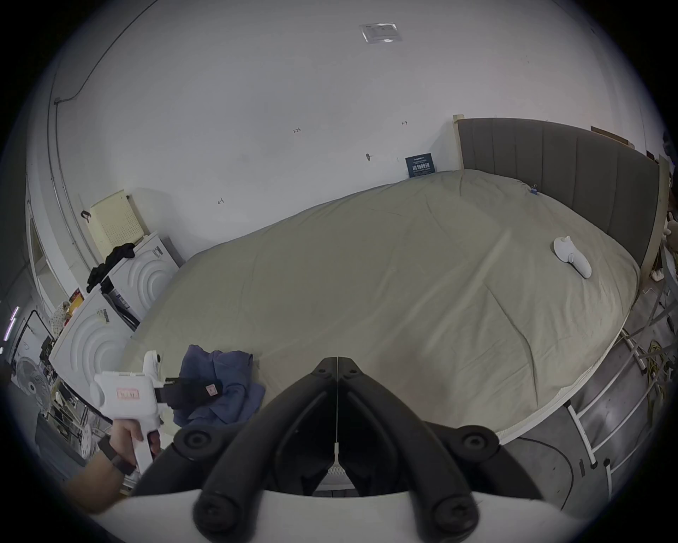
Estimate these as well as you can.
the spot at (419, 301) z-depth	14.2 inches
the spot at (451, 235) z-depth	19.0 inches
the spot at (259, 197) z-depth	44.8 inches
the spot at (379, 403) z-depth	2.5 inches
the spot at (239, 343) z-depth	16.4 inches
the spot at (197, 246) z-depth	51.6 inches
